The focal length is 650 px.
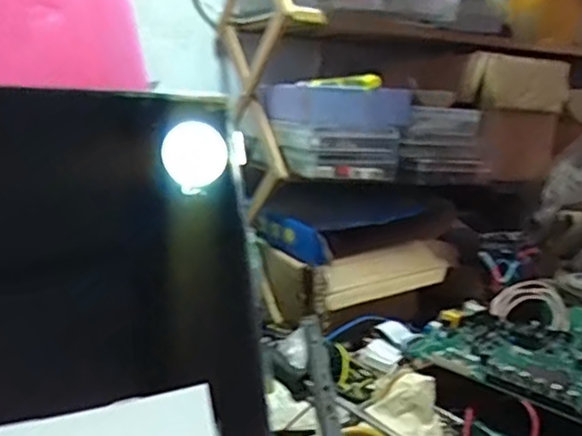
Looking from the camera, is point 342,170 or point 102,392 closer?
point 342,170

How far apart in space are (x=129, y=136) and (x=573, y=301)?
630 mm

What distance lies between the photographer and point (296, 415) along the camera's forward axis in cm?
61.1

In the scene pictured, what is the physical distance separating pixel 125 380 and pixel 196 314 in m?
0.151

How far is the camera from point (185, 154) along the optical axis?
1.363m

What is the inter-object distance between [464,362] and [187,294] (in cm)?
52.1

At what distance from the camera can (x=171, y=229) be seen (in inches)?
39.91

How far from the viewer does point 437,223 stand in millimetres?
852

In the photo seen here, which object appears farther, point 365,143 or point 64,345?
point 64,345

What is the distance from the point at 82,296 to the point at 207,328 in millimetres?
196

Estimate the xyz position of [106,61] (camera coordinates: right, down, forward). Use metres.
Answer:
(-0.248, -0.210, 0.887)

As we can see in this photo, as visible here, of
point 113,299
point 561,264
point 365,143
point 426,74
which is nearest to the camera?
point 365,143

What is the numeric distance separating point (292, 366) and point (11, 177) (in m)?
0.517

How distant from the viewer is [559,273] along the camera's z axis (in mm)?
818

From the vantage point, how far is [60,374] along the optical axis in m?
0.976

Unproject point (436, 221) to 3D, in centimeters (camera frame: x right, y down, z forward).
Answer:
(18.9, 0.5, 85.2)

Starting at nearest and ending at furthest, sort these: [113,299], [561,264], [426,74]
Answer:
[561,264], [426,74], [113,299]

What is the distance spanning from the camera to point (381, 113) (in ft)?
2.400

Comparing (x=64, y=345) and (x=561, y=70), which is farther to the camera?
(x=64, y=345)

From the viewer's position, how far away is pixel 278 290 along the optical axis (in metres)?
0.831

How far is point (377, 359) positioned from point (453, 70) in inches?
16.79

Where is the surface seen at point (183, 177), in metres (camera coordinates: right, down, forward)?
(-0.221, -0.084, 1.345)

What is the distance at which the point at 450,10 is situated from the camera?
28.83 inches
